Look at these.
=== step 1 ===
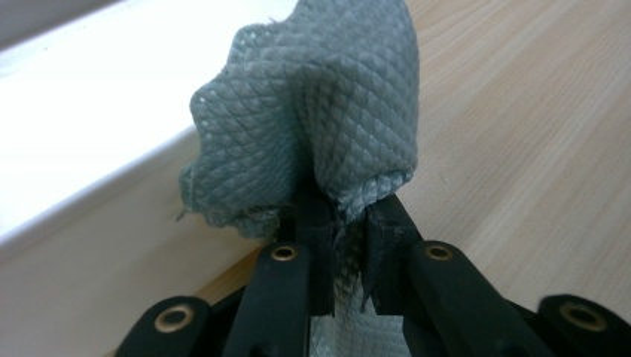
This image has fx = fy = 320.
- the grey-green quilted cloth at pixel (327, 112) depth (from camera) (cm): 7.9
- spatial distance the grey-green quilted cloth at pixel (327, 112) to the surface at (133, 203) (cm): 13.1
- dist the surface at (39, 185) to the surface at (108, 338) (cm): 10.0
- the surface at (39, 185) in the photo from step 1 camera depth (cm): 17.5
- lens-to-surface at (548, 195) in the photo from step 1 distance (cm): 14.8
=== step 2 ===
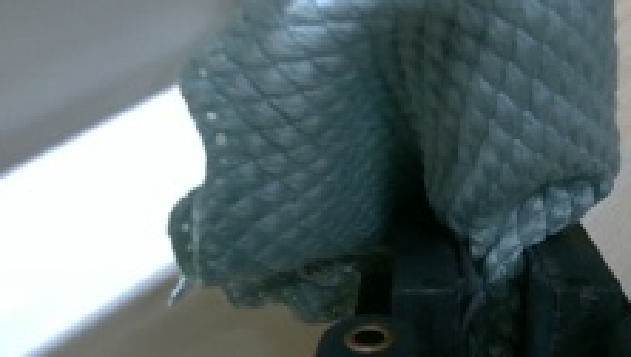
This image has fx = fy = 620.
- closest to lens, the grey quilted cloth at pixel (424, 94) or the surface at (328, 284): grey quilted cloth at pixel (424, 94)
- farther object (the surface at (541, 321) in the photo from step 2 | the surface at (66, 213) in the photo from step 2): surface at (66, 213) in the photo from step 2
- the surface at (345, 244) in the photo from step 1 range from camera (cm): 9.0
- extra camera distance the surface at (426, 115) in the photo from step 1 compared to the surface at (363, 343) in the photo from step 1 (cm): 8.6
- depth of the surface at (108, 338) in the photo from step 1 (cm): 13.2
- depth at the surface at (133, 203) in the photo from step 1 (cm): 16.4
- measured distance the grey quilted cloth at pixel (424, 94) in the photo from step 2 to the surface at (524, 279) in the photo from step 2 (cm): 2.9
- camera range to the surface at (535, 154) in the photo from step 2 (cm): 7.9
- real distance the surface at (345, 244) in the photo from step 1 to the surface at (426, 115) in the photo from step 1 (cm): 11.6
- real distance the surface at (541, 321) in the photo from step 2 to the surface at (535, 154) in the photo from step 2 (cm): 2.2
